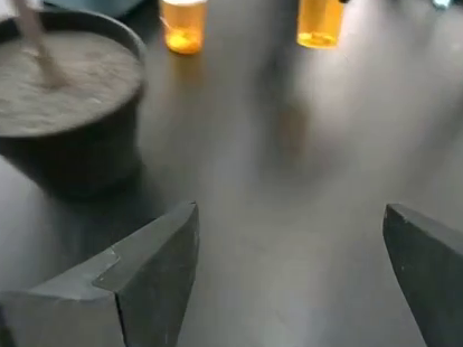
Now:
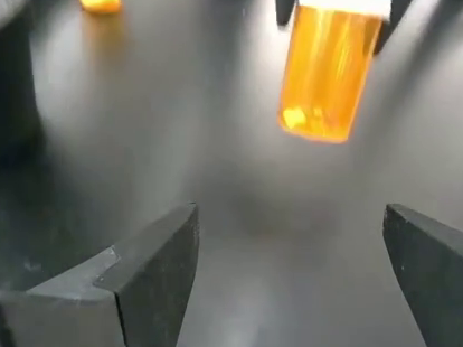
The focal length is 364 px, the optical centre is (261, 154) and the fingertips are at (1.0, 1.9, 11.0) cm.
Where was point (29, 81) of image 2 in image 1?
[136, 127]
